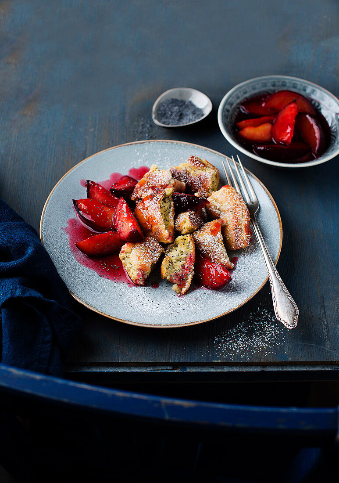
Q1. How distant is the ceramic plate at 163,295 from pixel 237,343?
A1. About 8.5 cm apart.

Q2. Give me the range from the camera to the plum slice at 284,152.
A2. The plum slice at 284,152 sits about 61.7 cm away.

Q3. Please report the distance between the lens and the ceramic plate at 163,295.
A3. Maybe 51.9 cm.

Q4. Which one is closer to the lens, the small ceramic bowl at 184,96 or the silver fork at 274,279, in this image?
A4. That's the silver fork.

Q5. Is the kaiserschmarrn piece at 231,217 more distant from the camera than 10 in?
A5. Yes.

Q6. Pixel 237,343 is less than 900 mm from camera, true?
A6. Yes.

